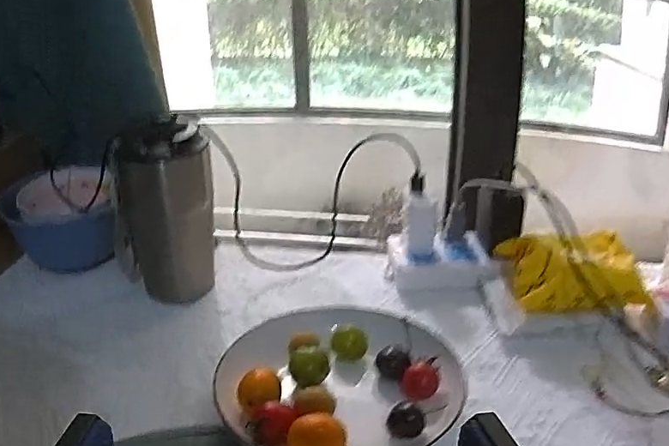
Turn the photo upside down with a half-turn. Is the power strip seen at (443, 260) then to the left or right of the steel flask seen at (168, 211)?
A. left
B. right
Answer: A.
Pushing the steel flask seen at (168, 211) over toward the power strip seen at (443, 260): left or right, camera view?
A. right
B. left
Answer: A.
